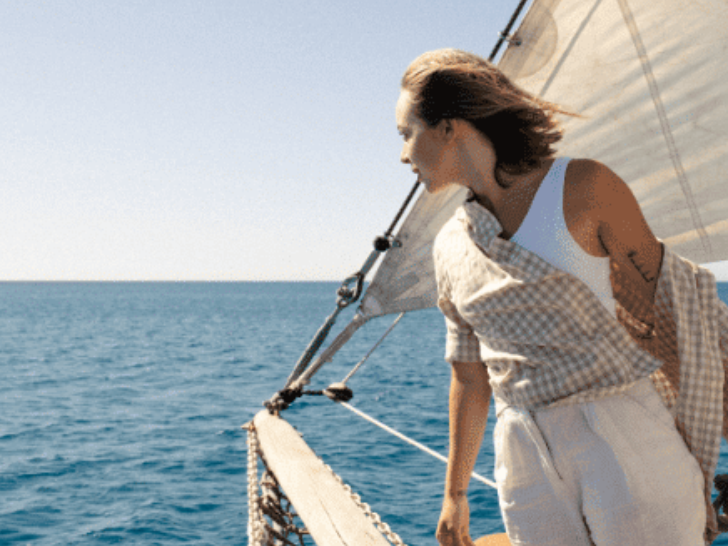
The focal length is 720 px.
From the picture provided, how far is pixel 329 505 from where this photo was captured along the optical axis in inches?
155

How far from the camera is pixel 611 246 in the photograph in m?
1.35

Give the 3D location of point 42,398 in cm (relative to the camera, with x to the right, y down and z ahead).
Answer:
(-1181, 471, 2923)

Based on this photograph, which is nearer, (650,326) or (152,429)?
(650,326)

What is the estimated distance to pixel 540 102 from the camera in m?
1.47

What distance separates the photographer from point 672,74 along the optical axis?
2.67 m

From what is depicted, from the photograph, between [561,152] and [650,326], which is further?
[561,152]

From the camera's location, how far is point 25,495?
14594mm

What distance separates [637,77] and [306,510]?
8.98ft

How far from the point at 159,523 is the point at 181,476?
332cm

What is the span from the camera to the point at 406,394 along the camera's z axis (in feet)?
90.6

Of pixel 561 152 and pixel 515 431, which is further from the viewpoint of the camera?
pixel 561 152

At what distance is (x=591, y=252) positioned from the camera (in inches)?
52.9

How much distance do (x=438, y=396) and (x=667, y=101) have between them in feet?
82.1

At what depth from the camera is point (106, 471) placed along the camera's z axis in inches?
645

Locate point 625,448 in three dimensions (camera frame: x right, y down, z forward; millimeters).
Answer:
(482, 324, 1266)

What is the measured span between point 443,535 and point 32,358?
49.7m

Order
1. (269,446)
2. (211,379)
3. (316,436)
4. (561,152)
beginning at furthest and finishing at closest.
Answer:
(211,379) > (316,436) > (269,446) > (561,152)

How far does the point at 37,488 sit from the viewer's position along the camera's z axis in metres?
15.1

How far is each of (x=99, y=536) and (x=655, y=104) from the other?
1135cm

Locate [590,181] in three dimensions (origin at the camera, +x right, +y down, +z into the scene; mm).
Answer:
(440, -179, 1349)

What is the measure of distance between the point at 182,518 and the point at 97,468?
16.5ft

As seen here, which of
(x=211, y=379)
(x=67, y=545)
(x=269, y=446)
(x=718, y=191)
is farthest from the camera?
(x=211, y=379)
